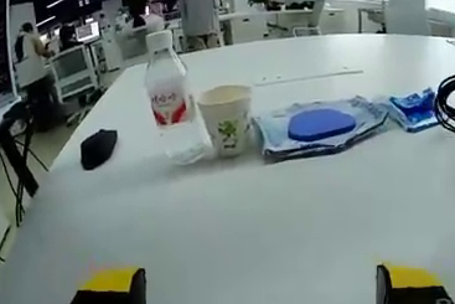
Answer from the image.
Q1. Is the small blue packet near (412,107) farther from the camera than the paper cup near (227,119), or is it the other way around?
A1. small blue packet

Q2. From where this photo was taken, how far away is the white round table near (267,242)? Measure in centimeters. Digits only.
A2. 23.2

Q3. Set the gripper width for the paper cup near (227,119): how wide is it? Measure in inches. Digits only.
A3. 2.2

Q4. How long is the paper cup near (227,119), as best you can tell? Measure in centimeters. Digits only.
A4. 9.8

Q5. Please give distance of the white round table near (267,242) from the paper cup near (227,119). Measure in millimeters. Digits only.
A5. 158

